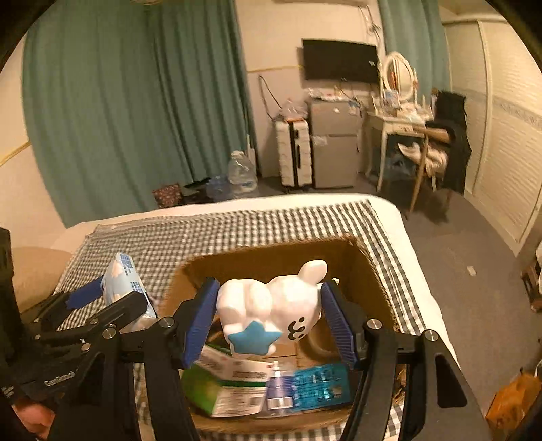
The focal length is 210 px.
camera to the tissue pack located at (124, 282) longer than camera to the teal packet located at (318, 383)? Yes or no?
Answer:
no
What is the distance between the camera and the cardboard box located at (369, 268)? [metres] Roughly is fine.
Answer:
0.23 meters or so.
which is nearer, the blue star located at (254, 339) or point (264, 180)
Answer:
The blue star located at (254, 339) sits closer.
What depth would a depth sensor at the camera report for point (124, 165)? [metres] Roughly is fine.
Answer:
I'd say 1.27 meters.
